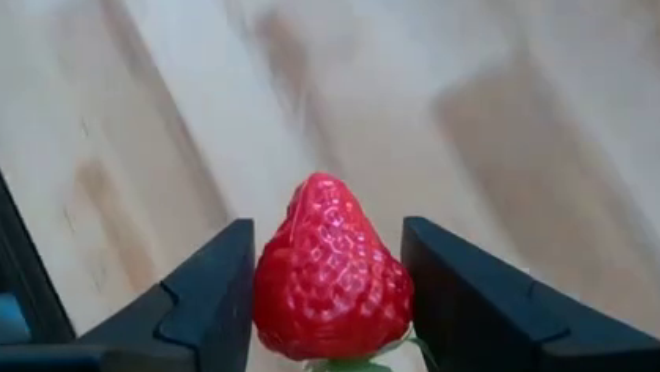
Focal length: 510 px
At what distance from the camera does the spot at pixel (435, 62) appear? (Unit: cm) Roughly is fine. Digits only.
19
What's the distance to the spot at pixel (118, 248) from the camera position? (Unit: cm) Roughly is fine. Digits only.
22
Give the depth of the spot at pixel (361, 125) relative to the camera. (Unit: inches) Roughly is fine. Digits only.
8
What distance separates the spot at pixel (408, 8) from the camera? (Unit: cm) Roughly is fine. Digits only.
19
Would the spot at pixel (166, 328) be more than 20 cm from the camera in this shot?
no
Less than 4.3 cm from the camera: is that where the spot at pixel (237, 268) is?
no
